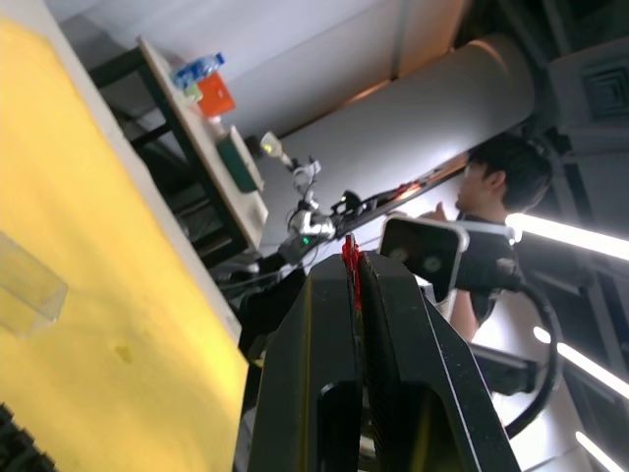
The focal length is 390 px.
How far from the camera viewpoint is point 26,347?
0.220m

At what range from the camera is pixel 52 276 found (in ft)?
0.783

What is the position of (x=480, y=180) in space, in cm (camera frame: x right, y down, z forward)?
(47.4, -15.7, 109.5)

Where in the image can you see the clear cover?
(25, 290)

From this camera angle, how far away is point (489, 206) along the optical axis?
3.578 feet

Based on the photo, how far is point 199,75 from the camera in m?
1.287

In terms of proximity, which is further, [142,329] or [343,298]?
[142,329]

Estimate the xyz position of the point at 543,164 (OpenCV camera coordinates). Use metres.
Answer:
(0.627, -0.194, 1.043)

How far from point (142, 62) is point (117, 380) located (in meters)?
1.105

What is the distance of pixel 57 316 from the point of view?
22.8 cm

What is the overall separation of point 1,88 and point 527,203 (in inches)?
44.97

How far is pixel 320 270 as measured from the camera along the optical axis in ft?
0.267

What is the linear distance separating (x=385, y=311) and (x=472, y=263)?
0.157 meters

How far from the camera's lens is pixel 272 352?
6.4 cm

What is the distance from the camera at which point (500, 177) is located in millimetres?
1057

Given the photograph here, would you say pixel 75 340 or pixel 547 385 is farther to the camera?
pixel 75 340

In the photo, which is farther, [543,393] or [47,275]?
[47,275]

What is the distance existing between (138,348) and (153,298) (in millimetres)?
84
